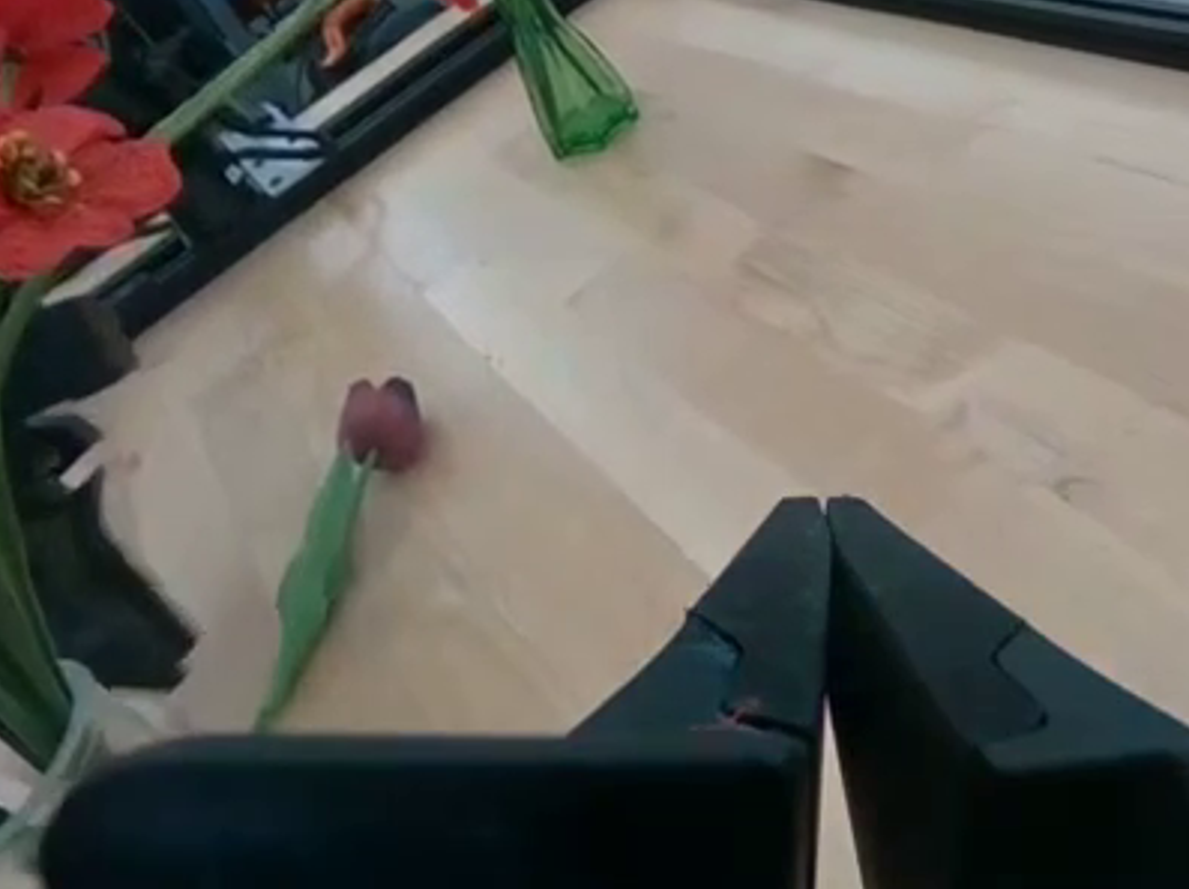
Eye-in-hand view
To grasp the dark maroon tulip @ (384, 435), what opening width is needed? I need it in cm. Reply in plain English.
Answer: I'd say 3.7cm.
